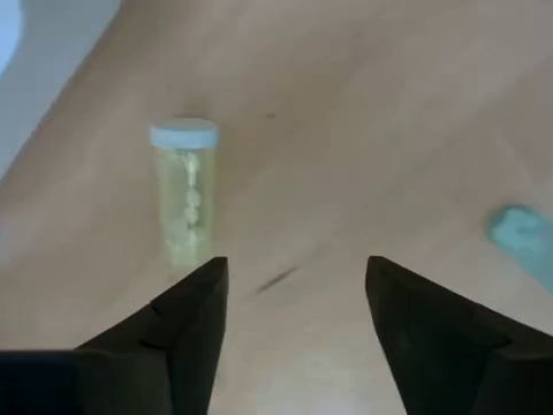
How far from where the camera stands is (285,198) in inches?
6.76

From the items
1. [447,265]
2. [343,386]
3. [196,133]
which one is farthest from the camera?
[343,386]

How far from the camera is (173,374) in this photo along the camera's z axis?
62 millimetres

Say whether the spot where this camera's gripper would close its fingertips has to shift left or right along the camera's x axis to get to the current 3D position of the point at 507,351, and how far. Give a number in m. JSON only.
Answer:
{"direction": "right", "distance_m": 0.030}

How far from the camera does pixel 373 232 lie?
17.9cm

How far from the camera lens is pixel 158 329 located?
6.4 cm

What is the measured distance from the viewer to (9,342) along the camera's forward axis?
20.3 cm

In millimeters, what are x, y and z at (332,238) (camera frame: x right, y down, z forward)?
(26, 15, 180)

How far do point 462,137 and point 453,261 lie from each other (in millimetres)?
61

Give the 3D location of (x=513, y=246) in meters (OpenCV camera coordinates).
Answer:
(0.103, 0.017, 0.166)

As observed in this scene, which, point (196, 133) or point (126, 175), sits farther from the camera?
point (126, 175)

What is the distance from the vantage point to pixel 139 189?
0.169 m

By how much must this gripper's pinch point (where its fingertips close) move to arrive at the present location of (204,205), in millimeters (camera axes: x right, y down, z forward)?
(-38, -21, 58)

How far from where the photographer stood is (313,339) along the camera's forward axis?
0.665 feet

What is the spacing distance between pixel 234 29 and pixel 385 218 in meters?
0.105

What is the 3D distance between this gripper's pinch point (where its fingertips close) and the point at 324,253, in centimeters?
7.5

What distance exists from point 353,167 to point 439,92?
0.045m

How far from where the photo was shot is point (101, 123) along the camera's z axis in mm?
158

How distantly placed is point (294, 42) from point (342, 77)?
0.079ft

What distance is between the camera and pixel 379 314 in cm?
9.2

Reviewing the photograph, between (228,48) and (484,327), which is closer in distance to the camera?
(484,327)

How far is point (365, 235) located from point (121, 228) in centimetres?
11.7

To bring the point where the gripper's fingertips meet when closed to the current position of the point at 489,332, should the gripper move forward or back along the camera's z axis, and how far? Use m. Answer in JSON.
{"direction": "back", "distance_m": 0.047}

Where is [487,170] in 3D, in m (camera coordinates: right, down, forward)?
(0.093, -0.016, 0.168)

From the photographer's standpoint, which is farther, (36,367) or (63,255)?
(63,255)

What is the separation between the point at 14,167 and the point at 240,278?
0.385ft

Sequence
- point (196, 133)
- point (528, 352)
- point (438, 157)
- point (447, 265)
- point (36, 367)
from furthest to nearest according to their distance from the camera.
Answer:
point (447, 265)
point (438, 157)
point (196, 133)
point (528, 352)
point (36, 367)
